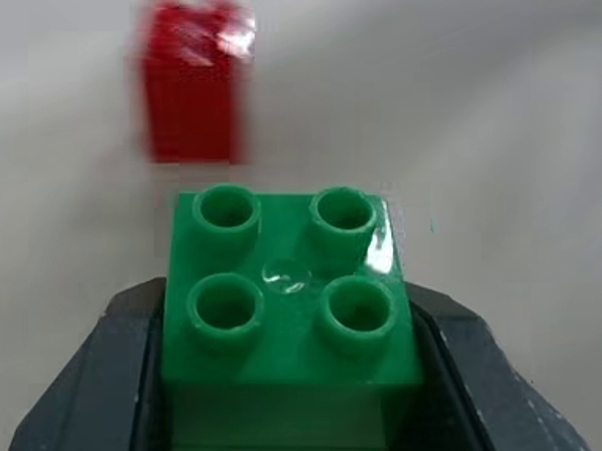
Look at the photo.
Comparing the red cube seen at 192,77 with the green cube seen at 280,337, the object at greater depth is the red cube.
